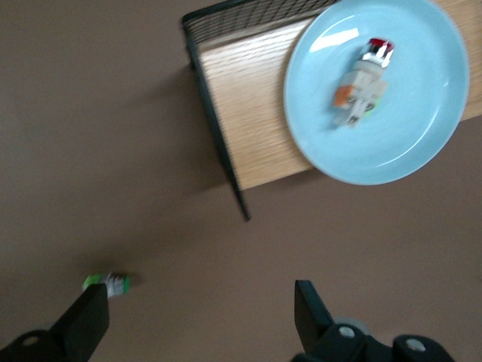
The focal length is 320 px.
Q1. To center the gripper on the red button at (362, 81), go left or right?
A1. Right.

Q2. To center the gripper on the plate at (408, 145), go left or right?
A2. Right.

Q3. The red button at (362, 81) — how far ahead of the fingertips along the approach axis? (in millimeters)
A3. 130 mm.

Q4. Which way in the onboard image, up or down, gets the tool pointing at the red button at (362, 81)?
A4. Up.

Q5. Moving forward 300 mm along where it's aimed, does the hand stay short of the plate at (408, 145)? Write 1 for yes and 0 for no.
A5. 0

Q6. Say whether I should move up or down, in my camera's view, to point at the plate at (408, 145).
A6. Up.

